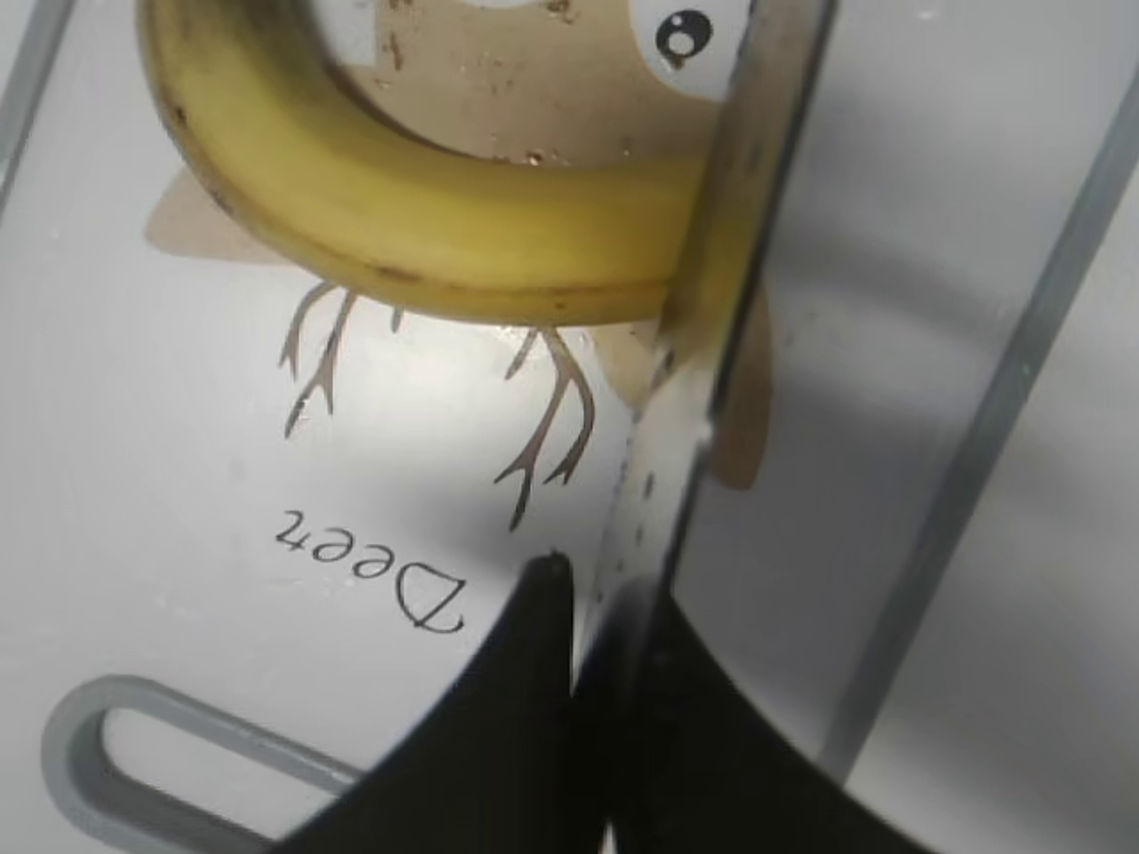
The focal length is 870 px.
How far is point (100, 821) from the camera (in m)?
0.206
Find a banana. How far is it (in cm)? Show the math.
Pixel: (429, 230)
Opposite edges: (146, 75), (668, 280)
Apparent size = √((668 − 146)² + (280 − 75)²) = 561 px
True size ≈ 10.1 cm
Depth = focal length × true size / apparent size = 870 × 10.1 / 561 = 15.7 cm
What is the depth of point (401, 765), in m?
0.073
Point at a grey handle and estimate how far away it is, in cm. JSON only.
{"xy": [120, 810], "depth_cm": 20.6}
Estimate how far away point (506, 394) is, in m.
0.190
